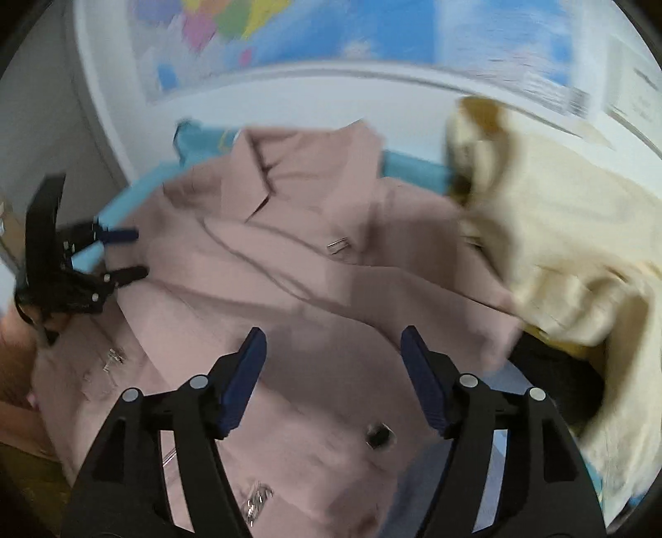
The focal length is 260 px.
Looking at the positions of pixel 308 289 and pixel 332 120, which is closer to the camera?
pixel 308 289

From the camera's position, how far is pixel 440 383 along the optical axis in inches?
2.91

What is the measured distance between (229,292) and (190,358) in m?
0.066

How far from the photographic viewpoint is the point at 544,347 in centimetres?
13.1

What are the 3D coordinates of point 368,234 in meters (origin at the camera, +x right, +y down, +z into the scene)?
(0.036, -0.039, 0.241)

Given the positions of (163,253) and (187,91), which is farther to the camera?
(187,91)

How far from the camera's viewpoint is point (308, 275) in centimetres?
21.8

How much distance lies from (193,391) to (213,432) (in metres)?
0.015

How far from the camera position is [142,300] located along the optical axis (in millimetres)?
179

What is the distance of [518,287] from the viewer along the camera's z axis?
0.473ft

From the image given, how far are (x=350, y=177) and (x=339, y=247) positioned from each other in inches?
3.33

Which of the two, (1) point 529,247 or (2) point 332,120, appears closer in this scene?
(1) point 529,247

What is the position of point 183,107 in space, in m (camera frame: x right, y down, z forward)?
(-0.334, -0.376, 0.408)

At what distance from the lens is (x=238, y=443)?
0.404 feet

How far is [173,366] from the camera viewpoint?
0.484ft

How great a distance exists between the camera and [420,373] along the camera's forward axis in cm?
8.8

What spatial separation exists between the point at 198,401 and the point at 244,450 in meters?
0.091
